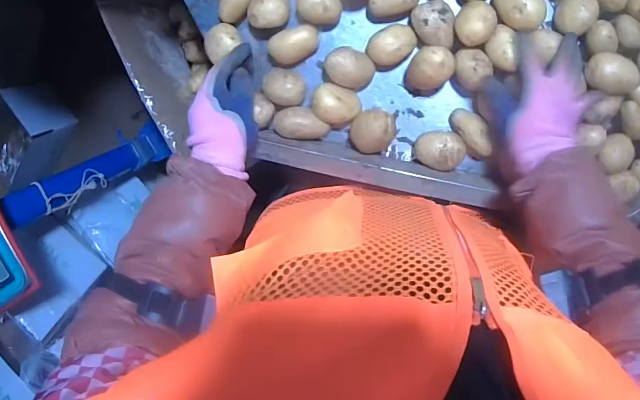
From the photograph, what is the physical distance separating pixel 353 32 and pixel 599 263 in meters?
0.394

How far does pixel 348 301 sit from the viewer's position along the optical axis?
0.803ft

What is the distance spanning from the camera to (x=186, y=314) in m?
0.382

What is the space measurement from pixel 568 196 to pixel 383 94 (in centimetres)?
27.0

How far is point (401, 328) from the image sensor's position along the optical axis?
0.712 feet

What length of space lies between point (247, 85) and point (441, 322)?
0.334 m

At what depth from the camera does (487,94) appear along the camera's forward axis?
1.516 ft

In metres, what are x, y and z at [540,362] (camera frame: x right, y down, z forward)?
(0.110, 0.090, 0.183)

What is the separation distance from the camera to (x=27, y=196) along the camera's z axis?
0.628 m

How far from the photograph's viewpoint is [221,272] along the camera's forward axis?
0.382m

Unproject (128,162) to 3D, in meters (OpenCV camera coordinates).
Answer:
(-0.479, -0.078, 0.963)

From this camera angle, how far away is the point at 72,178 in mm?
728

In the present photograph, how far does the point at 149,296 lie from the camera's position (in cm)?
36.4

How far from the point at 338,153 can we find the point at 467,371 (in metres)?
0.362

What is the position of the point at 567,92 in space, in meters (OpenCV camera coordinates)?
(0.280, -0.112, 0.400)

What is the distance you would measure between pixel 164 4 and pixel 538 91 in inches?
30.42

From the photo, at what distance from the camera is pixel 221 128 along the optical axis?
418 millimetres
